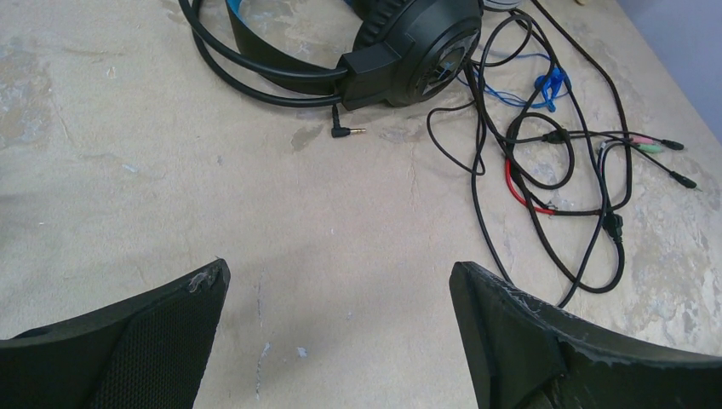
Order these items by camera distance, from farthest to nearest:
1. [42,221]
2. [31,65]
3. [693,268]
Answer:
[693,268] → [31,65] → [42,221]

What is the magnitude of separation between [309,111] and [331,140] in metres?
0.029

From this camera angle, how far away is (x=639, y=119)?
1.485ft

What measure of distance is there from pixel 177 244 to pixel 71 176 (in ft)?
0.237

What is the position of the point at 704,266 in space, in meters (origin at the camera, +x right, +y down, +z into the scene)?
(0.362, 0.062, 0.388)

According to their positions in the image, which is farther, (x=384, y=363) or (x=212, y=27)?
(x=212, y=27)

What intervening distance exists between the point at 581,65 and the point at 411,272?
37.4cm

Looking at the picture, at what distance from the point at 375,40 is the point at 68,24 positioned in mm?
210

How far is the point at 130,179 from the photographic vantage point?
0.736 feet

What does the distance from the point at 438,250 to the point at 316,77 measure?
0.503 ft

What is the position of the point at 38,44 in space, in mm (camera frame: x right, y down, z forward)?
(-213, -106, 235)

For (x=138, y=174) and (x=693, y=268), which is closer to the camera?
(x=138, y=174)

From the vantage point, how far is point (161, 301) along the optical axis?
9.8cm

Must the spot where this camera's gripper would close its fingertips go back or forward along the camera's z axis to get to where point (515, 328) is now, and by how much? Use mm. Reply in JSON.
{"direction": "back", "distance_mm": 53}

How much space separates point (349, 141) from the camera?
0.291m

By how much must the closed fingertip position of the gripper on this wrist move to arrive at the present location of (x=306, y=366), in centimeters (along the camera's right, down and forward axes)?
(-2.8, 7.1, 7.2)

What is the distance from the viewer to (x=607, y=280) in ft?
1.089

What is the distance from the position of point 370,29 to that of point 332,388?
0.237 m

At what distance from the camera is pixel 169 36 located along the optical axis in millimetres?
270

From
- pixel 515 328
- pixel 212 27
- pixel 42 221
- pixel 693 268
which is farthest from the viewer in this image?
pixel 693 268

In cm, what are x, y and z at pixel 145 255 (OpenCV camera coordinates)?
(-12.9, 2.8, 21.2)

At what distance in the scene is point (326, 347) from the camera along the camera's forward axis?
228mm

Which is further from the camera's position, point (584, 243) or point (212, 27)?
point (584, 243)

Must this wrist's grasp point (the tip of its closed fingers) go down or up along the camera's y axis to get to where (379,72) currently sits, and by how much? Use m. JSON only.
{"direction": "up", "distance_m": 0.117}

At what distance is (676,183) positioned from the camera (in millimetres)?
428

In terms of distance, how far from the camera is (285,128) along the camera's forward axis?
0.903 ft

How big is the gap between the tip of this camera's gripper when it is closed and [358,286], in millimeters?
106
